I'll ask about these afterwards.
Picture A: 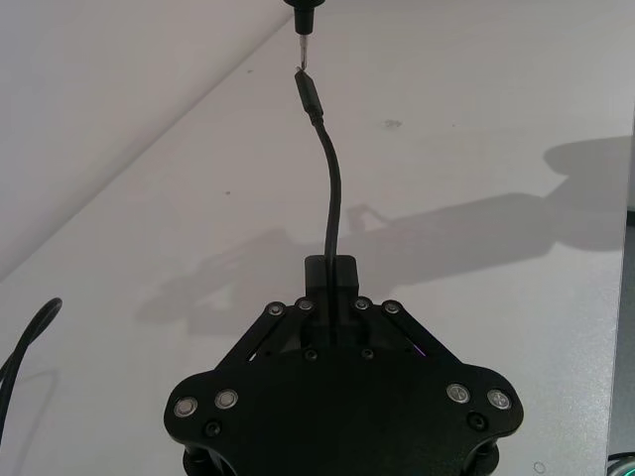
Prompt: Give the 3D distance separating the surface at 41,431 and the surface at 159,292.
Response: 131 millimeters

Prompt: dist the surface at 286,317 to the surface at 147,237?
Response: 305 millimeters

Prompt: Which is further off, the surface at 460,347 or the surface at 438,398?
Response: the surface at 460,347

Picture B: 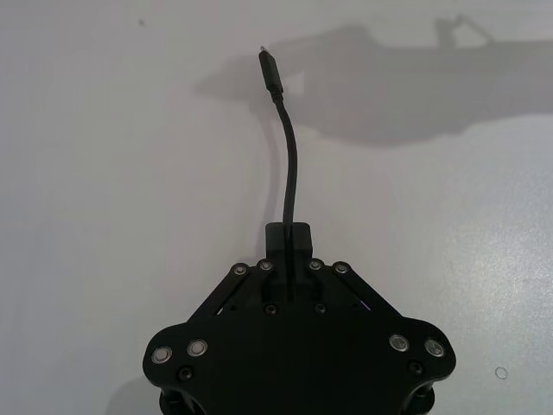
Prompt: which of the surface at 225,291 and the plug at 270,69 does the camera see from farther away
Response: the plug at 270,69

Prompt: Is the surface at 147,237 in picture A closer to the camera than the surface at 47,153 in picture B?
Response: no

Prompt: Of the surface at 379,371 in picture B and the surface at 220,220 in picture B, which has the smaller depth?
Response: the surface at 379,371 in picture B

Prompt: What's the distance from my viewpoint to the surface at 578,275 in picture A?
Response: 274 millimeters

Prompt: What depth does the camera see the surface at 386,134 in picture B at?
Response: 217 millimeters

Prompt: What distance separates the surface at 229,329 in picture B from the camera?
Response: 110 millimeters

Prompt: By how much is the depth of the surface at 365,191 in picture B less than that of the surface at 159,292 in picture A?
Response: 149 millimeters

